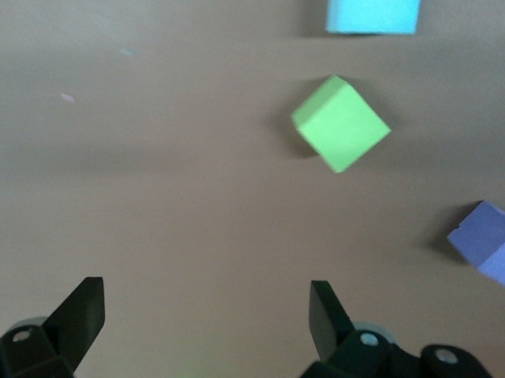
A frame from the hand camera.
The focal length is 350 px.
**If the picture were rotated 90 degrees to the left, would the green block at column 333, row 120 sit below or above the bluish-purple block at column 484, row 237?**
Below.

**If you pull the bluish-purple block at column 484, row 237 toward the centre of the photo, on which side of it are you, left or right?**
Left.

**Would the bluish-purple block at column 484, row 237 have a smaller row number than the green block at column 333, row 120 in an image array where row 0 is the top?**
No.

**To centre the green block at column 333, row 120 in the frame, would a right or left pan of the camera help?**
Right.

